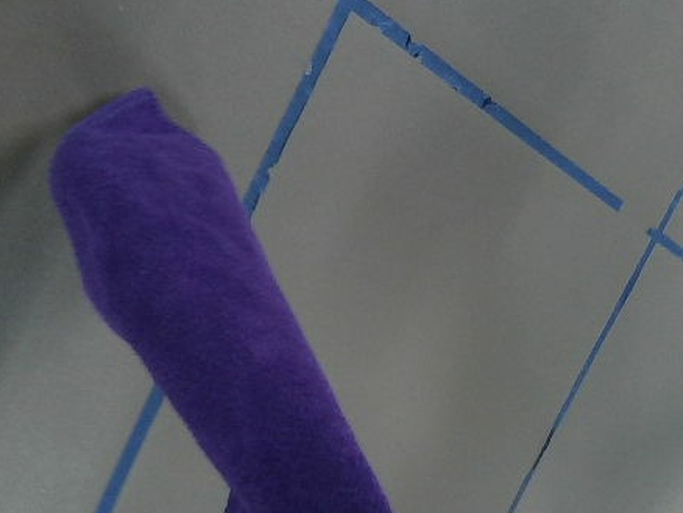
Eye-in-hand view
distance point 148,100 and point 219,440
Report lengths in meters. Roughly 0.194 m.
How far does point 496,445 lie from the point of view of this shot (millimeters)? Roughly 619 mm.
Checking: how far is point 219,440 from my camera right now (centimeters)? Roughly 21.7 cm.
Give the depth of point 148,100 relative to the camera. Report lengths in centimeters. Roughly 35.2 cm.
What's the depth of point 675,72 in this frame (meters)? Roughly 0.581 m.
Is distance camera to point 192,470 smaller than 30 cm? No.
